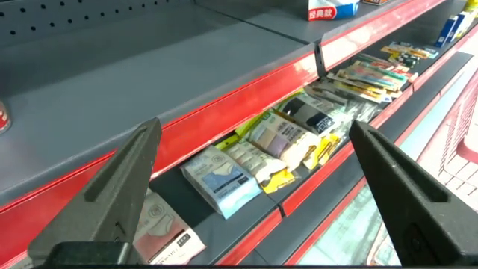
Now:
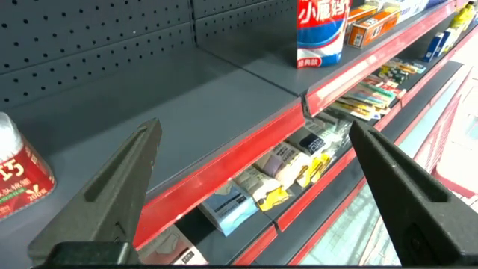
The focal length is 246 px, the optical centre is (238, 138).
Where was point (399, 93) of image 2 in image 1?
[411, 77]
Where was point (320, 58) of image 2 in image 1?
[334, 8]
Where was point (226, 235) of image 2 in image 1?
[226, 217]
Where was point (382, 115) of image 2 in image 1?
[393, 98]
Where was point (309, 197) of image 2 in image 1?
[316, 181]
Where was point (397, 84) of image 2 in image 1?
[408, 69]
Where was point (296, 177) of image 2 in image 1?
[303, 158]
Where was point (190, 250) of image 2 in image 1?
[186, 233]
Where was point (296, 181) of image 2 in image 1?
[303, 162]
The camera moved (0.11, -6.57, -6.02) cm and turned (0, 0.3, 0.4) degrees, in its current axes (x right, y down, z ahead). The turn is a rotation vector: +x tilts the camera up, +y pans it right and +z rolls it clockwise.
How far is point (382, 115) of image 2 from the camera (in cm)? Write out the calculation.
In image 1: (393, 98)
Lens distortion: small
With the camera's turn undone = (393, 98) rotated by (0, -0.3, -0.4) degrees = (391, 97)
Disparity in y = 97 − 115 = -18 px
Pixels from centre = 97 − 138 = -41 px
Depth = (focal length × move down − pixels from centre × move ahead) ÷ disparity = (246 × (-6.57) − (-41) × (-6.02)) ÷ (-18) = (-1616.22 − 246.82) ÷ (-18) = -1863.04 ÷ (-18) = 103.5 cm
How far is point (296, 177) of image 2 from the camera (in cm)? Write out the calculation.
In image 1: (303, 158)
Lens distortion: small
With the camera's turn undone = (303, 158) rotated by (0, -0.3, -0.4) degrees = (302, 158)
Disparity in y = 158 − 177 = -19 px
Pixels from centre = 158 − 138 = 20 px
Depth = (focal length × move down − pixels from centre × move ahead) ÷ disparity = (246 × (-6.57) − 20 × (-6.02)) ÷ (-19) = (-1616.22 − (-120.4)) ÷ (-19) = -1495.82 ÷ (-19) = 78.7 cm
